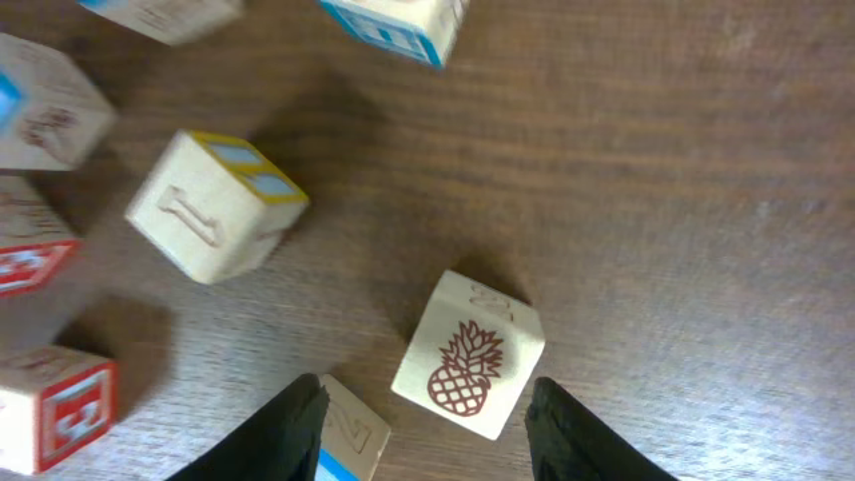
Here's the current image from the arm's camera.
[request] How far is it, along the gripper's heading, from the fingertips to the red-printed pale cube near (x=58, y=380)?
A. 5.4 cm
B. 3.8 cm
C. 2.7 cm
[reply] B.
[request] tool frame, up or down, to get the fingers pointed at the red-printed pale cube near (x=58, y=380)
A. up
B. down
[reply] B.
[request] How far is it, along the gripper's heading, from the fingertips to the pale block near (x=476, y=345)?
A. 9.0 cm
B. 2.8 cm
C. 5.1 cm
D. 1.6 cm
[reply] D.
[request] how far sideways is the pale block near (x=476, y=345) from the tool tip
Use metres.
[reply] 0.013 m right
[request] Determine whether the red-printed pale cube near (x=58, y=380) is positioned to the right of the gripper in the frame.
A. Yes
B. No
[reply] B.
